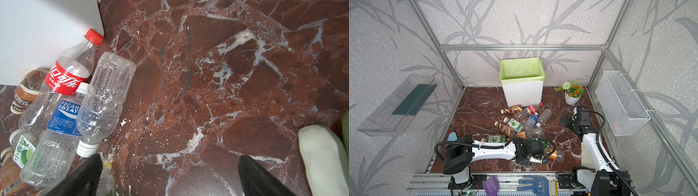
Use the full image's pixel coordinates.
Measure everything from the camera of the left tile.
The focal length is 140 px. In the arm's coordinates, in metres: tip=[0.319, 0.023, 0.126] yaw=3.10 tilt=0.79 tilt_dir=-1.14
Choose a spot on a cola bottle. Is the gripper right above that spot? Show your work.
Cola bottle: pixel (67, 79)
Spot straight below the gripper: (200, 136)
Offset right in the picture ≈ -0.236 m
Offset up in the picture ≈ 0.091 m
Picture right, in the arm's axes = (cos(yaw), sin(yaw)) = (cos(3.10), sin(3.10)) = (-0.999, 0.042)
Picture up, in the arm's axes = (-sin(yaw), cos(yaw)) = (-0.042, -0.999)
Move = offset right * picture right + offset up * picture up = -0.236 * (-0.999, 0.042) + 0.091 * (-0.042, -0.999) = (0.232, -0.101) m
New position = tip + move = (0.319, 0.023) + (0.232, -0.101) = (0.551, -0.078) m
Length of the move = sqrt(0.232^2 + (-0.101)^2) = 0.253 m
Lined up (within 0.02 m)? 0.253 >= 0.02, so no
